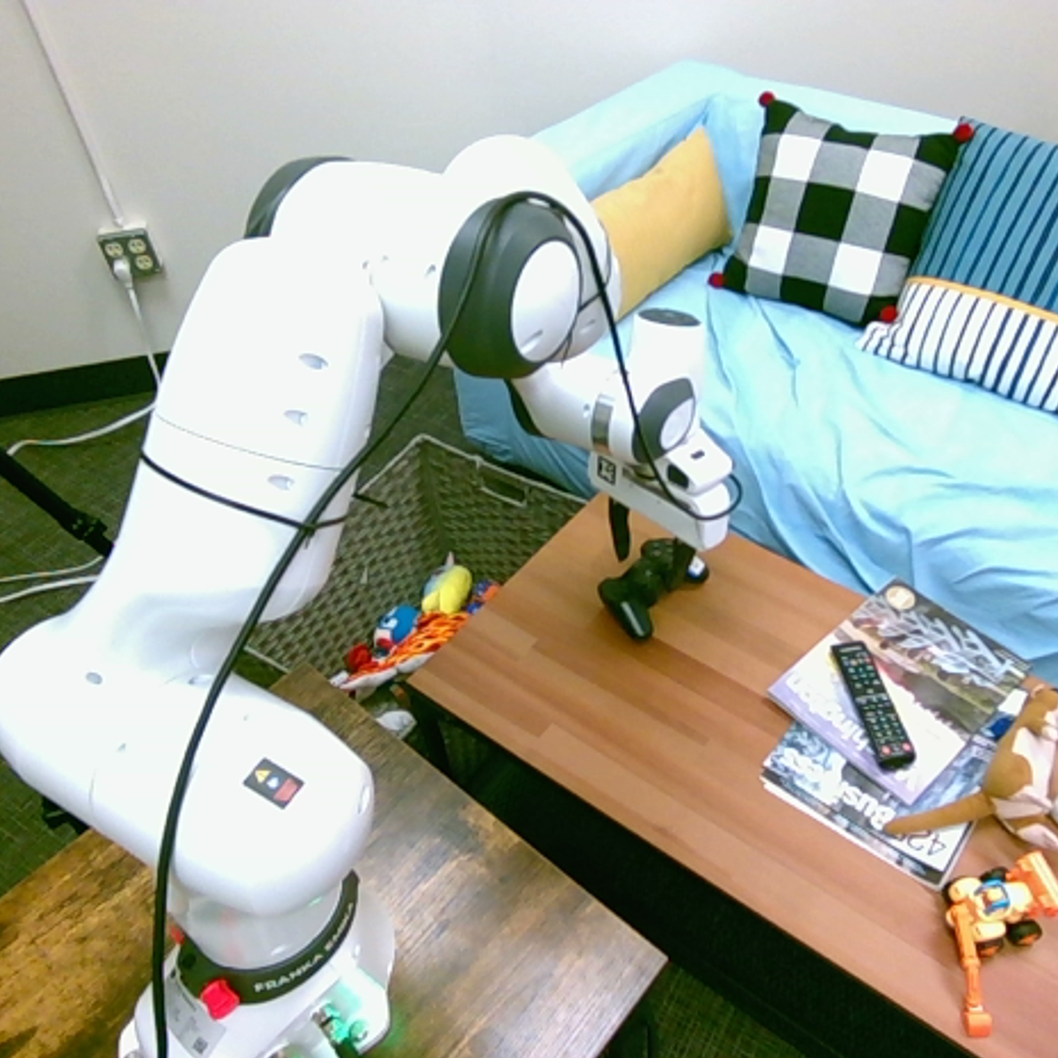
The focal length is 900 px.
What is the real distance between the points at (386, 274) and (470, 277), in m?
0.055
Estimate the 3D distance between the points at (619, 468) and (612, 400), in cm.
21.1
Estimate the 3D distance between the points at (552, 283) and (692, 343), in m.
0.449
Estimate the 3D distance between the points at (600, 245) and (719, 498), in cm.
41.9
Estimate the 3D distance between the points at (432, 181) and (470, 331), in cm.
9.8
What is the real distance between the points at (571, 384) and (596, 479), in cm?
24.0
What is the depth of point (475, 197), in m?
0.502
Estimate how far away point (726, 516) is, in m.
1.009
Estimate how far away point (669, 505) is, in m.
1.031
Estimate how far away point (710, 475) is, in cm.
97.3
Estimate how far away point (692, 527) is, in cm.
101.6
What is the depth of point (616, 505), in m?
1.118
